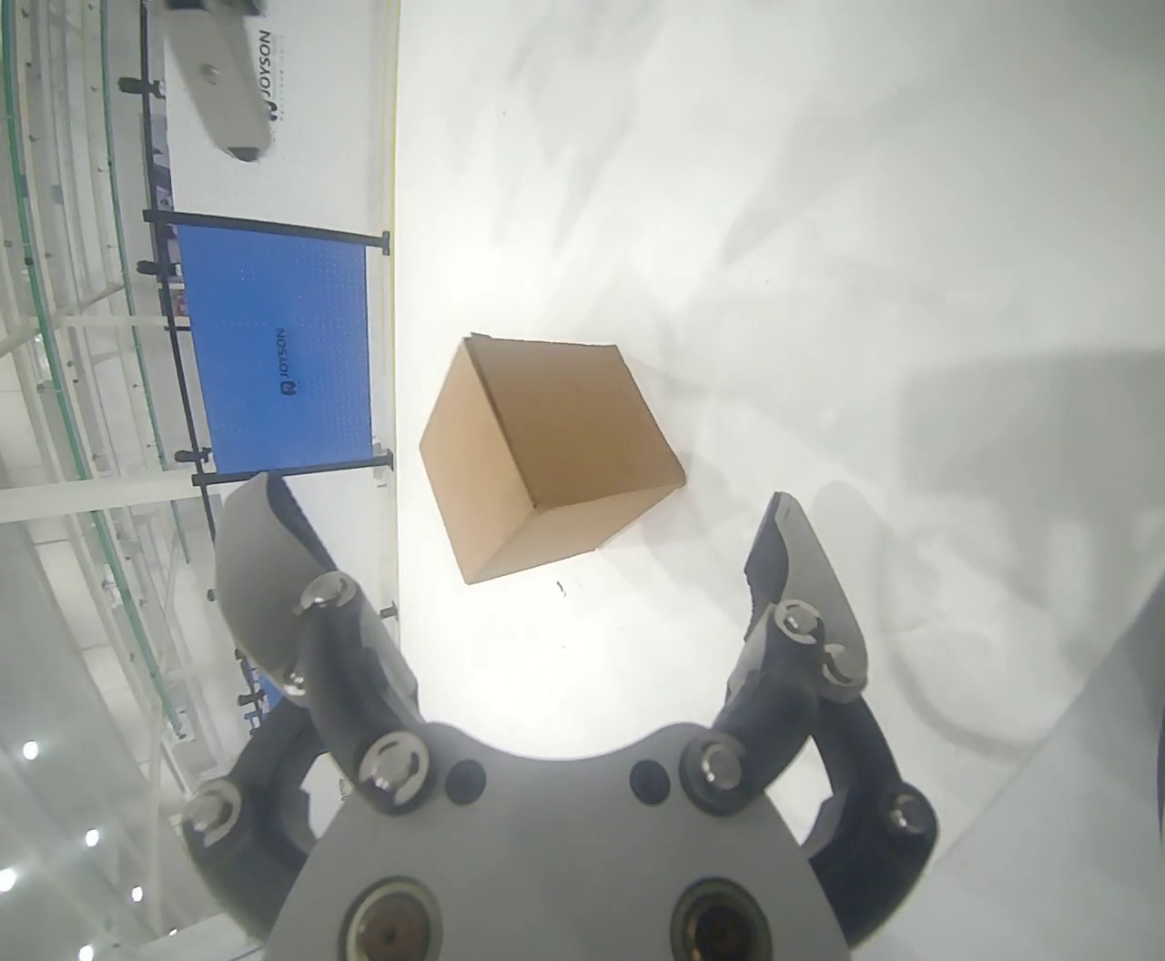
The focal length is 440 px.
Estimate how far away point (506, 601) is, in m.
0.36
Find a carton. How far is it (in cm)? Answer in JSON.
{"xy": [546, 456], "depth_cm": 15.8}
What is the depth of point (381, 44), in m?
2.29
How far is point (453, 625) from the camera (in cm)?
48.3
